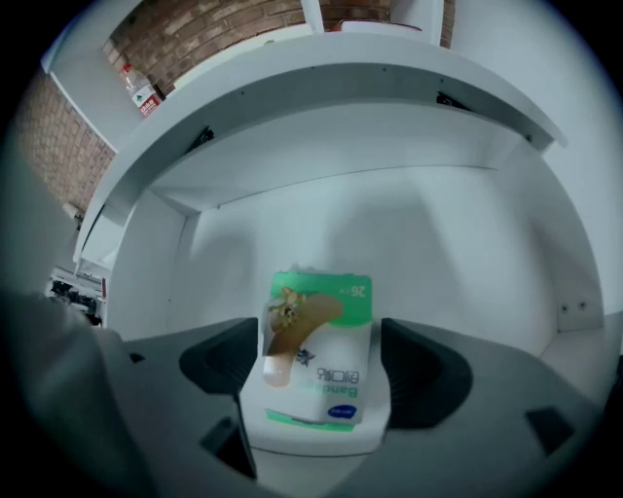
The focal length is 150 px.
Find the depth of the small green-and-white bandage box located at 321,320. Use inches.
The camera is 3.0 in from the small green-and-white bandage box located at 321,320.
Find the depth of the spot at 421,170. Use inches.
The camera is 5.2 in from the spot at 421,170.
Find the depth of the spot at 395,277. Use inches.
The camera is 4.1 in from the spot at 395,277.
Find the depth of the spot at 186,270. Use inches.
The camera is 5.7 in from the spot at 186,270.
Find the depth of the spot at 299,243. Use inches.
The camera is 5.1 in from the spot at 299,243.
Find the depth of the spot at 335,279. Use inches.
The camera is 3.4 in from the spot at 335,279.
